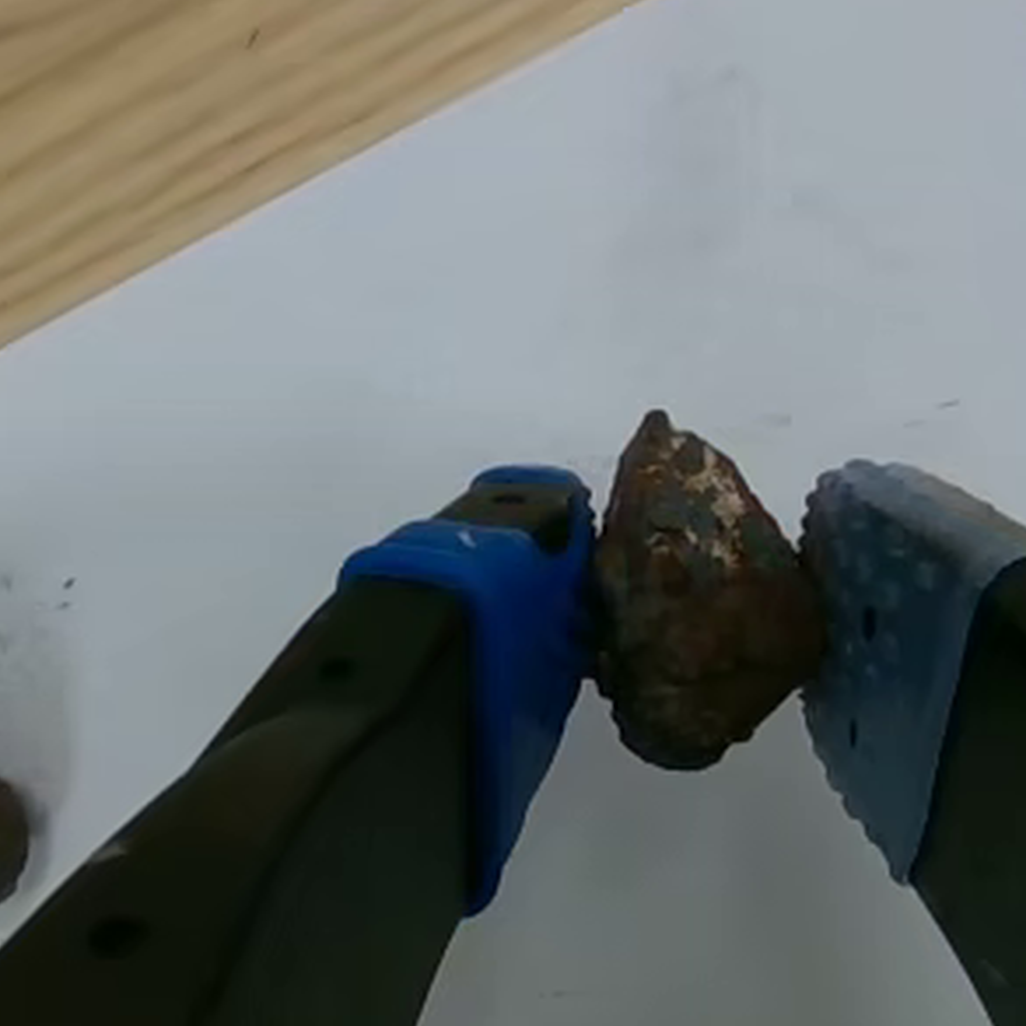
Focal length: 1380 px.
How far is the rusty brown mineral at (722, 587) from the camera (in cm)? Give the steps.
True span ≈ 2.1 cm
Edges: (600, 592), (810, 585)
Span in the image = √((810 − 600)² + (592 − 585)²) = 210 px
Depth = focal length × true span ÷ span in the image = 1380 × 2.1 ÷ 210 = 13.8 cm
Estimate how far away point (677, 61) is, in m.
0.130
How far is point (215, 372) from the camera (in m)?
0.135
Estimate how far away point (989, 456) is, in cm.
14.1
